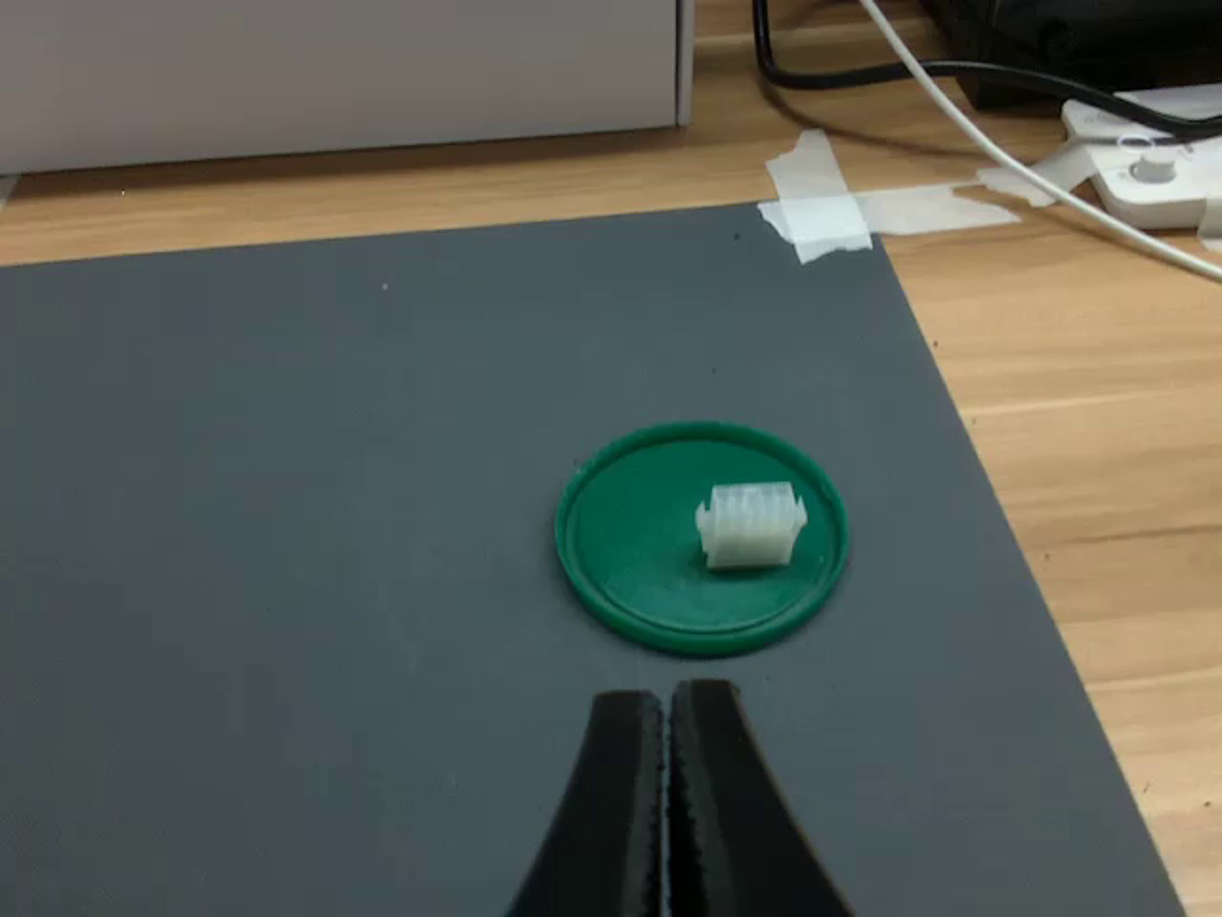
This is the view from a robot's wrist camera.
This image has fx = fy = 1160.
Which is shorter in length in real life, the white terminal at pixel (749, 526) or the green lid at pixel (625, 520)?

the white terminal

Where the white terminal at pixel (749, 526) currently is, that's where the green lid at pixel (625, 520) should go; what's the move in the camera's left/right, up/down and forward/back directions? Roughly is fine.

0.03 metres to the right, 0.00 metres down and 0.03 metres back

